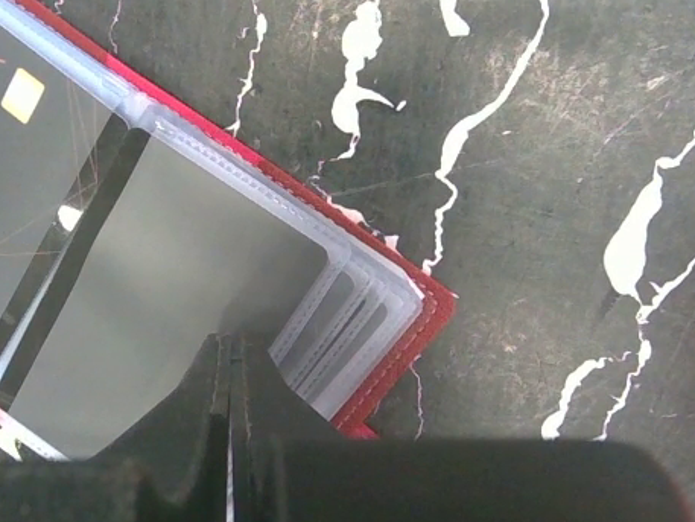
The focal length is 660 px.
depth from camera for point (595, 148)
(in centimeters)
Answer:
15.2cm
What's the distance from my viewpoint to point (402, 257) in centimeters?
Answer:
16.1cm
Please tell me the depth of point (682, 171) as seen from the camera. (in centimeters)
Answer:
15.2cm
